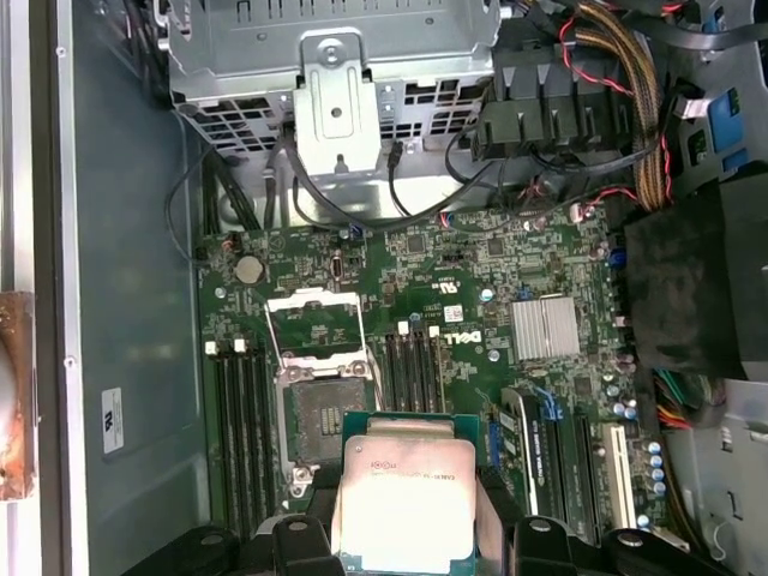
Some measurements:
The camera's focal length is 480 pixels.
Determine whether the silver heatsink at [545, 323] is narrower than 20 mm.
nope
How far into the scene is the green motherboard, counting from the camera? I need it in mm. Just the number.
345
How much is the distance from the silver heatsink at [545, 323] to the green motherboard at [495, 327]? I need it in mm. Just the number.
35
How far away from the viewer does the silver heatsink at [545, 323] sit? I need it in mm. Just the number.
337
